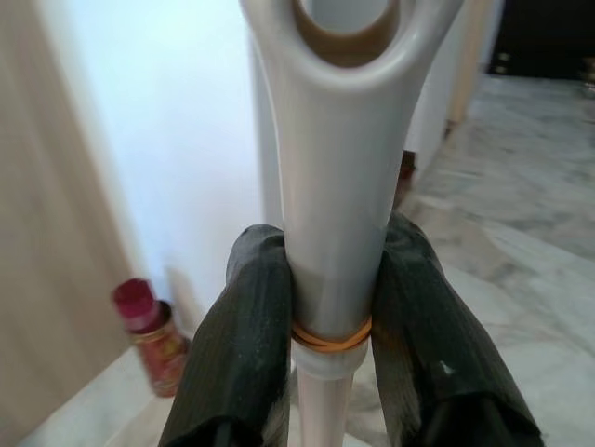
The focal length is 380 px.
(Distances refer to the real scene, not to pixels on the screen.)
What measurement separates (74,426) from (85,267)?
0.39 m

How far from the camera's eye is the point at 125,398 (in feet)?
3.15

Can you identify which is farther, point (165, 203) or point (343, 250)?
point (165, 203)

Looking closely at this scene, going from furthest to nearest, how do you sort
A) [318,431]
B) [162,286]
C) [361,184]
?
[162,286] → [318,431] → [361,184]

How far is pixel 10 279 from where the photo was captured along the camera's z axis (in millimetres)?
765

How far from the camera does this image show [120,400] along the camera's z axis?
37.53 inches

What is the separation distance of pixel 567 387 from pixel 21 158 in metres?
1.34

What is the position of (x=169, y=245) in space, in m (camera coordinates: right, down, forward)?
(-0.299, 0.053, 0.852)

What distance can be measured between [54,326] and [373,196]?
992 millimetres

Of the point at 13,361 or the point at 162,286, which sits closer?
the point at 13,361

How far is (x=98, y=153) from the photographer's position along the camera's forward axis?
81.2cm

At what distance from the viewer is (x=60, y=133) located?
76.7cm

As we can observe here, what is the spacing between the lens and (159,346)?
2.864 ft

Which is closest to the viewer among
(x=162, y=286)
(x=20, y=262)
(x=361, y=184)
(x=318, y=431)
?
(x=361, y=184)

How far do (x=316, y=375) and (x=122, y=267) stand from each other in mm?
960

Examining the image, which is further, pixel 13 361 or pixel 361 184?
pixel 13 361

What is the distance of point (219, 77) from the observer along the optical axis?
538 mm

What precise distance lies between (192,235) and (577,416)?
96.8cm

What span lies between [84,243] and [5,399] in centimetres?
36.0

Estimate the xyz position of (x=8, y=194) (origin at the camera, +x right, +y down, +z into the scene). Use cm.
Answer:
(-57.4, -5.3, 73.7)

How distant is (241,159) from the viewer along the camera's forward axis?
0.60m

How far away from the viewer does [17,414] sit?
832 mm

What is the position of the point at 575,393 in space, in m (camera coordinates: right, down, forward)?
(0.671, 0.423, 0.934)
